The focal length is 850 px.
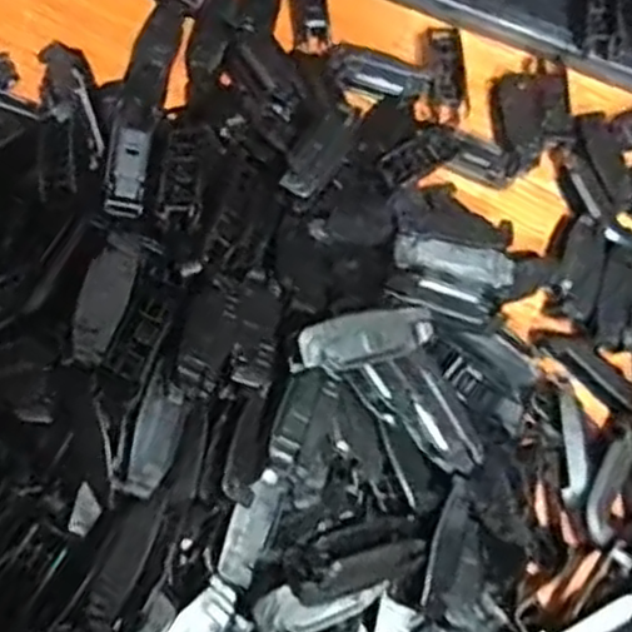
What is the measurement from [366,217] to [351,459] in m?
0.106

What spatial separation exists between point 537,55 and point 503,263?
125 millimetres

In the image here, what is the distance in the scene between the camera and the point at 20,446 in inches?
12.07

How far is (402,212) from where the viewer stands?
37.3cm

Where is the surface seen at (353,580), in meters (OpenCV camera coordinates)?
(0.011, 0.090, 0.312)

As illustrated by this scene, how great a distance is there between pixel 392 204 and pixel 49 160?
0.148 m

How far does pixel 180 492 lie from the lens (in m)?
0.303

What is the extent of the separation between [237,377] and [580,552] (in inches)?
6.81

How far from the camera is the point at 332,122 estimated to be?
344 millimetres

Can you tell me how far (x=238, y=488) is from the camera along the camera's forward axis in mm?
299

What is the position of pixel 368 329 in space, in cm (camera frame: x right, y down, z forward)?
(1.7, 0.4, 30.0)

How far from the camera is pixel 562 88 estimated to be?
419 millimetres

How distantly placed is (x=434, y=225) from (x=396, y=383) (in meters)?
0.084

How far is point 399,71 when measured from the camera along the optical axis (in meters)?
0.402

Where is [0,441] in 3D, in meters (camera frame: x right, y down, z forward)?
(-0.113, 0.044, 0.304)

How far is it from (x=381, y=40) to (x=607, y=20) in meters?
0.107

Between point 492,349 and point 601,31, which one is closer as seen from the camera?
point 492,349

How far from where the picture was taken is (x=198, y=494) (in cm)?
30.4

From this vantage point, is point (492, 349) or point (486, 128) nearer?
point (492, 349)

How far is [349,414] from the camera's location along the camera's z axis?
325mm
